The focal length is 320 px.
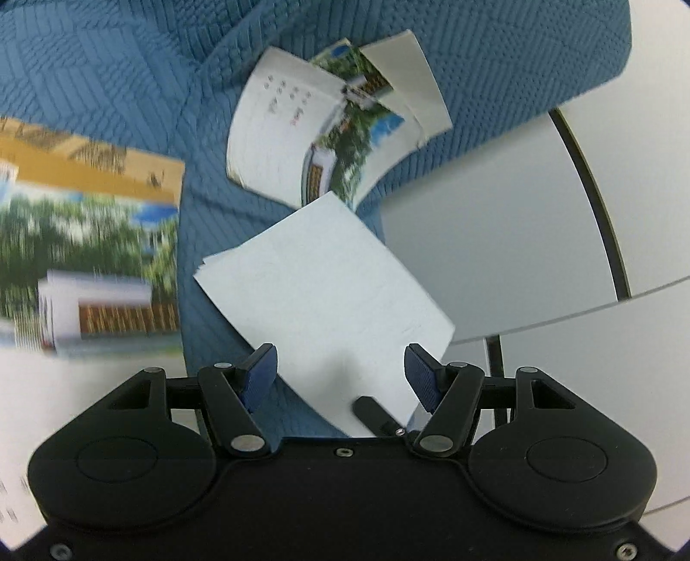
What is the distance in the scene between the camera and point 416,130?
1.327ft

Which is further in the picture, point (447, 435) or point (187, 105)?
point (187, 105)

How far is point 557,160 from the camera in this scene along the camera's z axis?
439 mm

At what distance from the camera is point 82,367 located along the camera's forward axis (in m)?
0.109

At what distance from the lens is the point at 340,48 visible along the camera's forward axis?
0.298 meters

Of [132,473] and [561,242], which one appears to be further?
[561,242]

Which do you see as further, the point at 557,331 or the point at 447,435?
the point at 557,331

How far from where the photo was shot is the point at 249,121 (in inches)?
12.37

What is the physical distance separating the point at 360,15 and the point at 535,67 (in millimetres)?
248

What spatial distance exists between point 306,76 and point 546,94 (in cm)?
34.2

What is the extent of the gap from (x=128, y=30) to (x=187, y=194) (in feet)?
0.673

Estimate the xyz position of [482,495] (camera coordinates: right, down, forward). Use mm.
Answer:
(26, 39, 42)

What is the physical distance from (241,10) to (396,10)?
165 millimetres

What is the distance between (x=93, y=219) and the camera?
0.132 m

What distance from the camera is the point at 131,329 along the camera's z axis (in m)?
0.135

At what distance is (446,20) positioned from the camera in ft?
0.871

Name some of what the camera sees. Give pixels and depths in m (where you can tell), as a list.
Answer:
- white booklet (328,294)
- pale grey tabletop (496,225): 0.506 m
- large photo-covered booklet (86,242): 0.126 m

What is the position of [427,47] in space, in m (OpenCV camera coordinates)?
(0.105, -0.254, 0.299)
